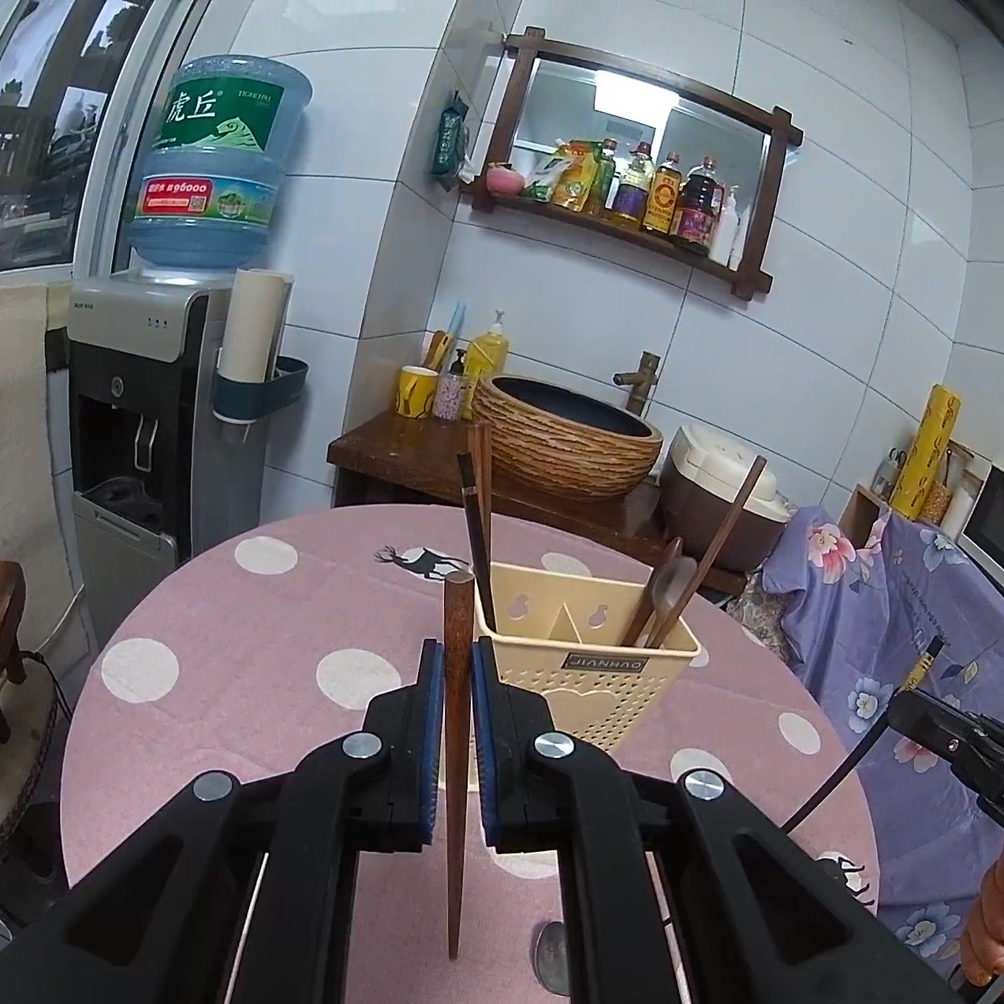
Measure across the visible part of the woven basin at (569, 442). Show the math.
Actual size ≈ 33.5 cm
Opposite edges: (474, 409), (646, 474)
Size in the image = √((646 − 474)² + (474 − 409)²) = 184 px
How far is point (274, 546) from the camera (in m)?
0.52
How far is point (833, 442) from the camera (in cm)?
101.9
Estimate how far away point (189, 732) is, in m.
0.29
